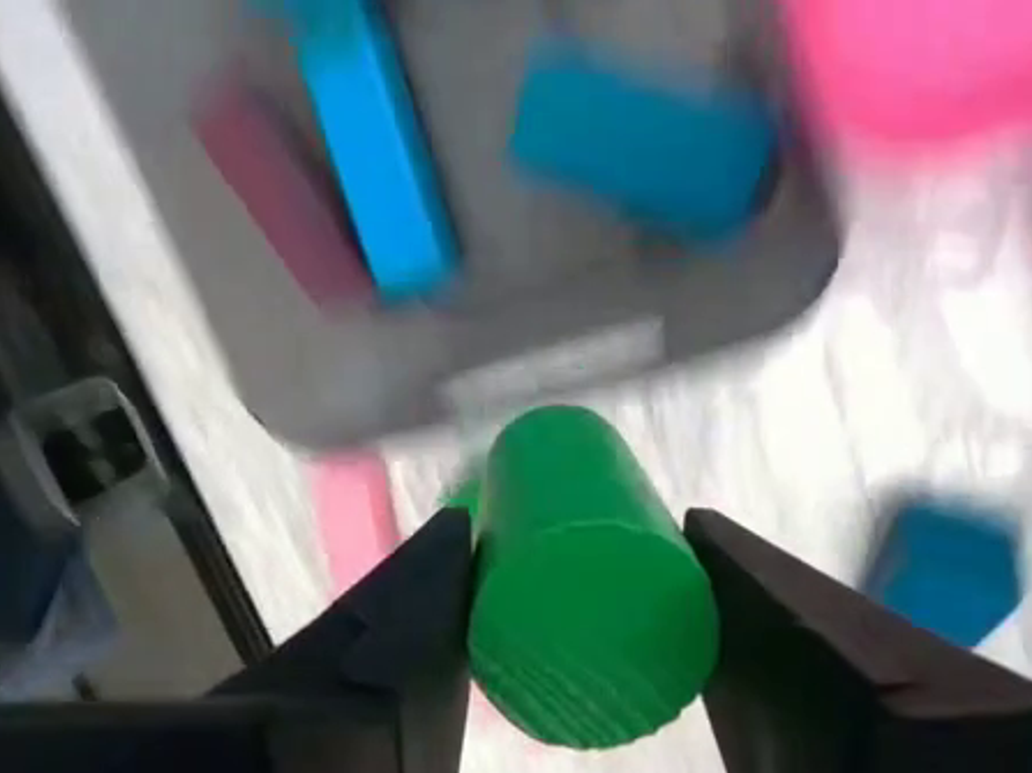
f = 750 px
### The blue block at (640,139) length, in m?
0.058

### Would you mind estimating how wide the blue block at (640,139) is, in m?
0.030

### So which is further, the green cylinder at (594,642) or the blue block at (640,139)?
blue block

